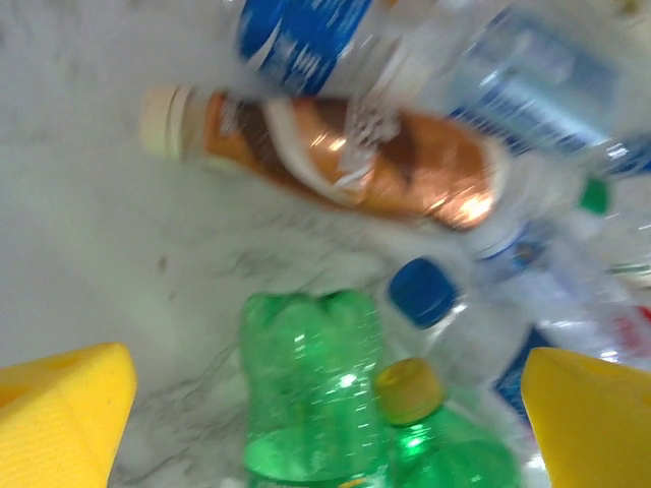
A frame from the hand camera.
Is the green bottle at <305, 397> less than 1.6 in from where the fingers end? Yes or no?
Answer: No.
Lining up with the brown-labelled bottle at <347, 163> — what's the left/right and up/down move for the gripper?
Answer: Just 0.3 in right and 0.7 in up.
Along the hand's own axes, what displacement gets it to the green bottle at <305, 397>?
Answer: It's 0.3 in left, 2.0 in down and 1.3 in forward.
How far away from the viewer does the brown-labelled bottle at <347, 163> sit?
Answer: 6.7 in from the camera.
